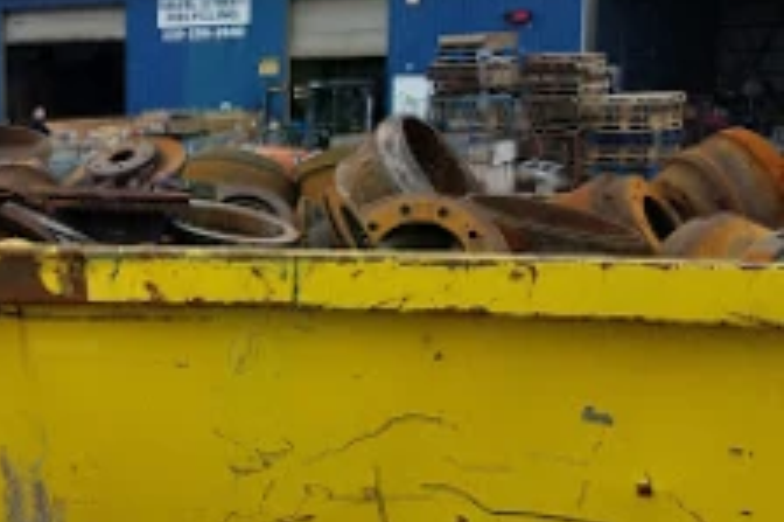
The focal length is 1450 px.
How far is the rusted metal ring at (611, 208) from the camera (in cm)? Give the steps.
Endpoints: (557, 195), (663, 248)
Actual size ≈ 34.6 cm
Size in pixels = √((663 − 557)² + (248 − 195)²) = 119 px
Depth = focal length × actual size ÷ size in pixels = 1450 × 34.6 ÷ 119 = 421.6 cm
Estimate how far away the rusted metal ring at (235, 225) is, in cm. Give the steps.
Endpoints: (174, 220), (294, 226)
Actual size ≈ 32.9 cm
Size in pixels = √((294 − 174)² + (226 − 220)²) = 120 px
Depth = focal length × actual size ÷ size in pixels = 1450 × 32.9 ÷ 120 = 397.5 cm
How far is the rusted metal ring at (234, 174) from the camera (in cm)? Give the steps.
Endpoints: (186, 163), (298, 187)
Actual size ≈ 39.2 cm
Size in pixels = √((298 − 186)² + (187 − 163)²) = 115 px
Depth = focal length × actual size ÷ size in pixels = 1450 × 39.2 ÷ 115 = 494.3 cm
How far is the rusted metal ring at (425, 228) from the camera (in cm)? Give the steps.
Endpoints: (361, 225), (503, 234)
Actual size ≈ 33.0 cm
Size in pixels = √((503 − 361)² + (234 − 225)²) = 142 px
Depth = focal length × actual size ÷ size in pixels = 1450 × 33.0 ÷ 142 = 337.0 cm
